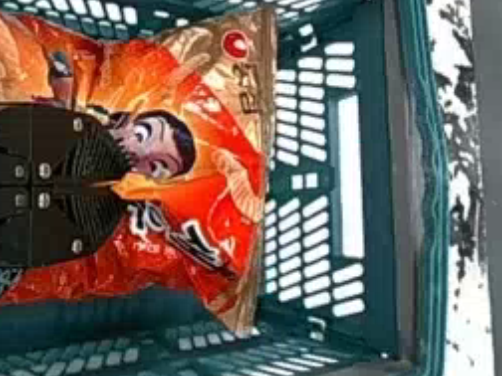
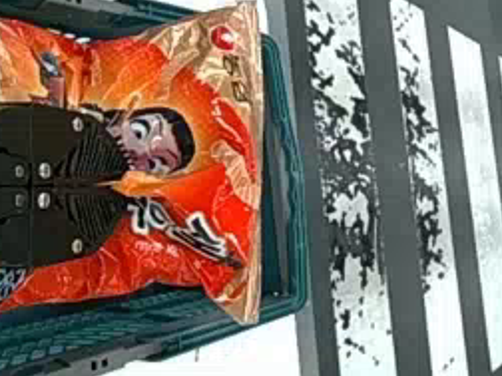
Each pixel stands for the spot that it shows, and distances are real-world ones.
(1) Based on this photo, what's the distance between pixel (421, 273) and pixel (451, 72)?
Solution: 1.39 meters
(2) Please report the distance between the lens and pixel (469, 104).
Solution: 2.91 meters
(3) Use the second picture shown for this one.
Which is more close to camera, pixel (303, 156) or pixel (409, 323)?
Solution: pixel (303, 156)
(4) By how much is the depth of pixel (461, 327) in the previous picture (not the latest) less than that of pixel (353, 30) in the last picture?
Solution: 0.42 meters
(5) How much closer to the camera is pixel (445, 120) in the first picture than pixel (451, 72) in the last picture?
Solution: 1.11 meters
